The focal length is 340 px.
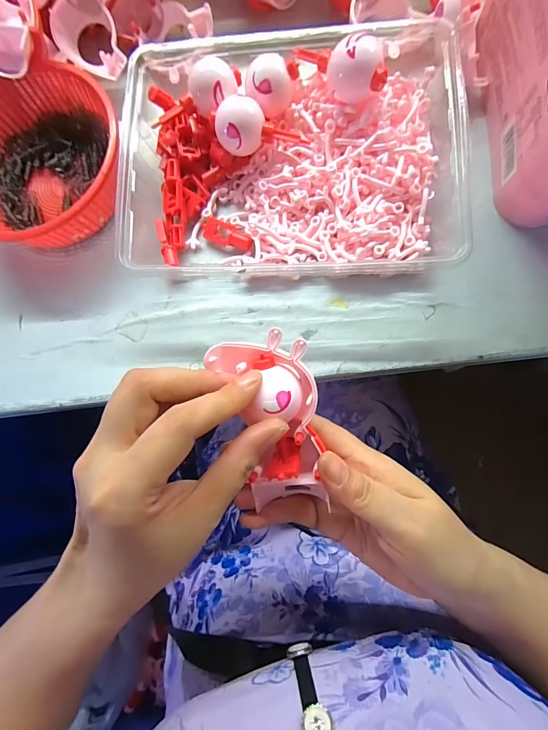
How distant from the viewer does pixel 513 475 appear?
859 mm

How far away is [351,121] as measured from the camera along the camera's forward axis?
9.07 inches

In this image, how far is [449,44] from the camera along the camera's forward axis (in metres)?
0.22

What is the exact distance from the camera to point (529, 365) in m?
0.86

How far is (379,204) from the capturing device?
23.1cm

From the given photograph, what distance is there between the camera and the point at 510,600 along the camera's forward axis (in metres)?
0.20

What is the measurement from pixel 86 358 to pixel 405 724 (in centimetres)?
29.8

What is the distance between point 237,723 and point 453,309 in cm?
28.5

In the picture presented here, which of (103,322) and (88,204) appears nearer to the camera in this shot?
(88,204)

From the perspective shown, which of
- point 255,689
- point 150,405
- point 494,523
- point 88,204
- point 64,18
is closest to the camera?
point 150,405

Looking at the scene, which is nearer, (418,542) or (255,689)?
(418,542)

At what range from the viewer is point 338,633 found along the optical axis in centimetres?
28.4

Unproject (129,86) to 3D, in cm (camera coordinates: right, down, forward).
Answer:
(-9.9, -19.1, 23.5)

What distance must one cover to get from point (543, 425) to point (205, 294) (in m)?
0.98

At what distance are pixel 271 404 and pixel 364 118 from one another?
0.20 meters

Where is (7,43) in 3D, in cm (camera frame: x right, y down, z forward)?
(-18.8, -22.8, 24.2)

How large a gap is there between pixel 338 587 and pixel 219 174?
354 mm

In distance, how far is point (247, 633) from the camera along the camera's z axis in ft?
0.96

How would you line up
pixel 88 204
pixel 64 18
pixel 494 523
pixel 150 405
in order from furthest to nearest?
pixel 494 523 → pixel 64 18 → pixel 88 204 → pixel 150 405

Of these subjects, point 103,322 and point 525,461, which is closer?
point 103,322

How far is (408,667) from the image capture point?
0.20 metres

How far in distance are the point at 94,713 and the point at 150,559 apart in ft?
3.20

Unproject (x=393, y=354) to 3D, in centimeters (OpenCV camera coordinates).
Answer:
(8.4, -0.7, 24.0)
